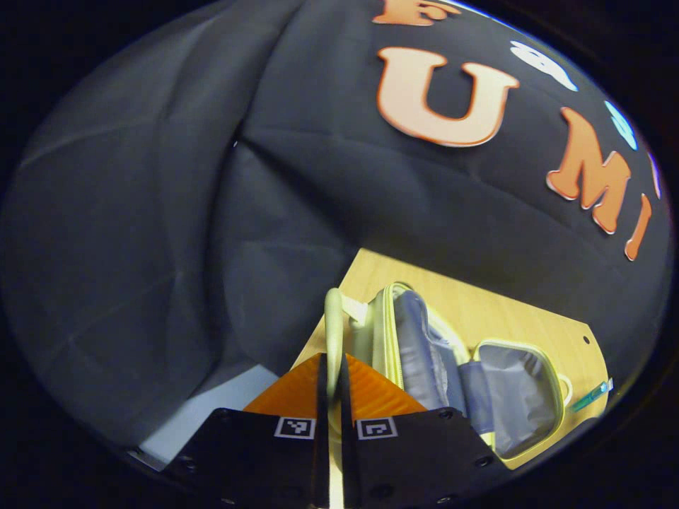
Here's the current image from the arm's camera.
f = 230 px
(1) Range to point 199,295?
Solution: ~54.2 centimeters.
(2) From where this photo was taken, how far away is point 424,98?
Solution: ~38.8 centimeters.
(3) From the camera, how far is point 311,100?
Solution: ~46.1 centimeters.
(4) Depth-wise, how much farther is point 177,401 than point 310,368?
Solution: ~37.5 centimeters.
